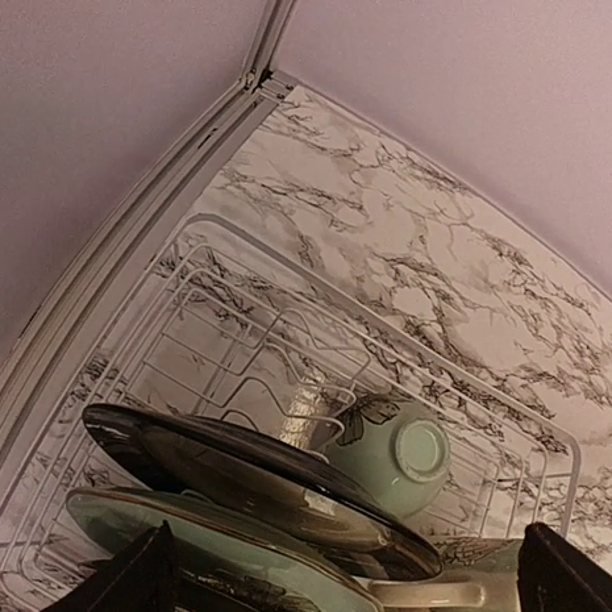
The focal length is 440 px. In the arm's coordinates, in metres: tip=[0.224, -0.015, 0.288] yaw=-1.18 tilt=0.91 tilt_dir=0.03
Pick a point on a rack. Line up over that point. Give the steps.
Rack: at (230, 332)
Spot straight below the gripper: (257, 531)
Gap right in the image ≈ 0.012 m, after correcting for the viewing angle (in raw pixels, the point is left of the landing spot)
Gap up in the image ≈ 0.165 m
Image right, in the arm's axes = (cos(yaw), sin(yaw)) = (cos(-1.18), sin(-1.18)) = (0.381, -0.925)
Image up, in the arm's axes = (-sin(yaw), cos(yaw)) = (0.925, 0.381)
Move = gap right × image right + gap up × image up = 0.012 × (0.381, -0.925) + 0.165 × (0.925, 0.381) = (0.157, 0.052) m
Goal = tip + move = (0.224, -0.015) + (0.157, 0.052) = (0.381, 0.037) m
Distance to move = √(0.157² + 0.052²) = 0.165 m
Lined up already (within 0.02 m)? 0.165 ≥ 0.02, so no
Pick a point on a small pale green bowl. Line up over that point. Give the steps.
Small pale green bowl: at (394, 450)
Spot straight below the gripper: (257, 531)
Gap right in the image ≈ 0.131 m
Gap up in the image ≈ 0.053 m
Image right, in the arm's axes = (cos(yaw), sin(yaw)) = (cos(-1.18), sin(-1.18)) = (0.381, -0.925)
Image up, in the arm's axes = (-sin(yaw), cos(yaw)) = (0.925, 0.381)
Move = gap right × image right + gap up × image up = 0.131 × (0.381, -0.925) + 0.053 × (0.925, 0.381) = (0.099, -0.101) m
Goal = tip + move = (0.224, -0.015) + (0.099, -0.101) = (0.323, -0.116) m
Distance to move = √(0.099² + (-0.101)²) = 0.141 m
Lined up already (within 0.02 m)? 0.141 ≥ 0.02, so no
